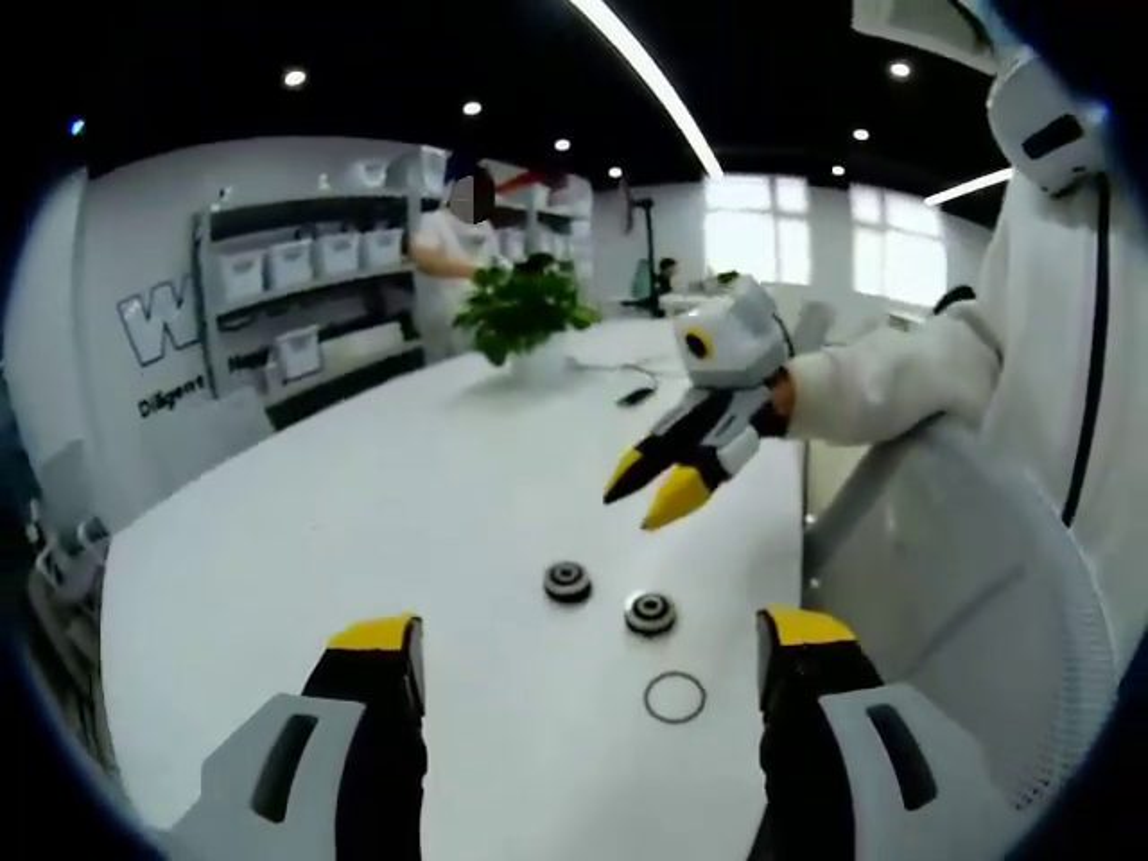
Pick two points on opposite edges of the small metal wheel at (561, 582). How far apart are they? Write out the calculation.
Physical size ≈ 4.1 cm
Opposite edges: (544, 582), (591, 582)
Apparent size = 591 − 544 = 47 px
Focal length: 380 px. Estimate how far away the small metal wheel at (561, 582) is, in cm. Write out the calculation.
Depth = focal length × physical size ÷ apparent size = 380 × 4.1 ÷ 47 = 33.1 cm
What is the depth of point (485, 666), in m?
0.258
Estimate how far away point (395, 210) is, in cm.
213.2
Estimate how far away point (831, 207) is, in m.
3.500
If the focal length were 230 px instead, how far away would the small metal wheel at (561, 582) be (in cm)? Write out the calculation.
Depth = focal length × physical size ÷ apparent size = 230 × 4.1 ÷ 47 = 20.1 cm
